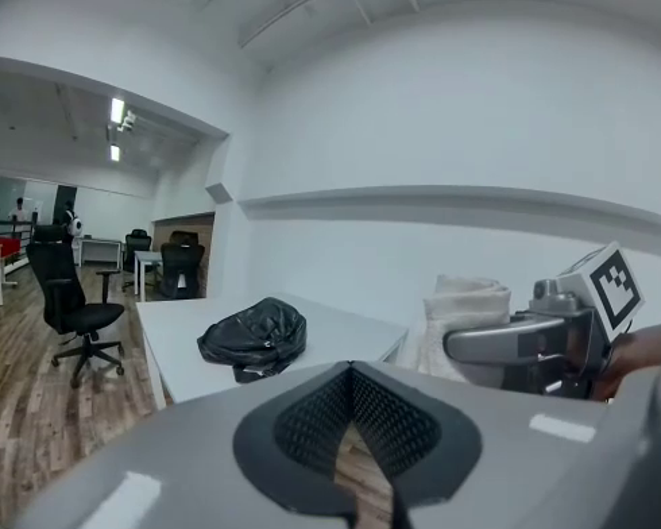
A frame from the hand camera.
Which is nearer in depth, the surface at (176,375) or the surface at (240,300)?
The surface at (176,375)
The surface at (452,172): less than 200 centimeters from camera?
Yes
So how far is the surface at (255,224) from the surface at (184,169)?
301.0 centimeters
